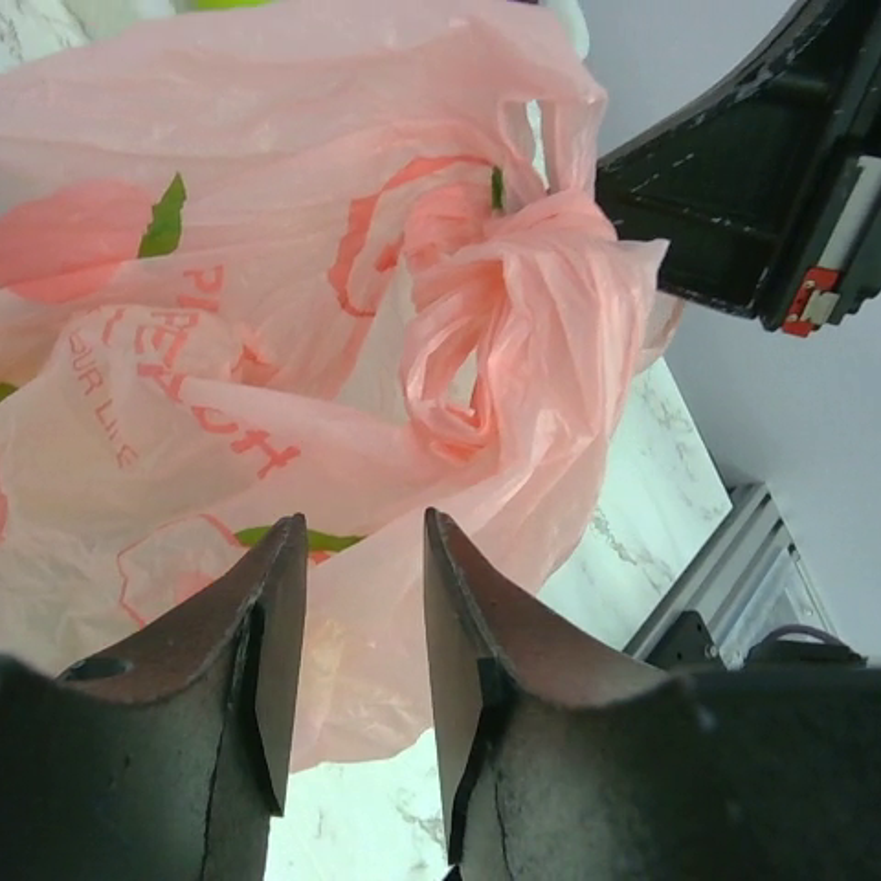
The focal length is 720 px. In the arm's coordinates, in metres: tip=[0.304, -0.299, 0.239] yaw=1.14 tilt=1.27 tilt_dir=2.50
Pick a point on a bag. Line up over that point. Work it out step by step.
Bag: pixel (202, 276)
Where the gripper would land: (84, 616)
Offset right in the image: about -0.013 m, after correcting for the viewing angle (in raw pixels, the point is right of the landing spot)
Offset up in the image: about 0.093 m
Image right, in the arm's axes = (cos(yaw), sin(yaw)) = (cos(1.14), sin(1.14)) = (0.418, 0.909)
Image up, in the arm's axes = (-sin(yaw), cos(yaw)) = (-0.909, 0.418)
Move = offset right * image right + offset up * image up = -0.013 * (0.418, 0.909) + 0.093 * (-0.909, 0.418) = (-0.090, 0.027) m
Goal = tip + move = (0.304, -0.299) + (-0.090, 0.027) = (0.214, -0.272) m
Length of the move = sqrt((-0.090)^2 + 0.027^2) = 0.094 m
Lined up before moving (within 0.02 m)? 0.094 >= 0.02, so no
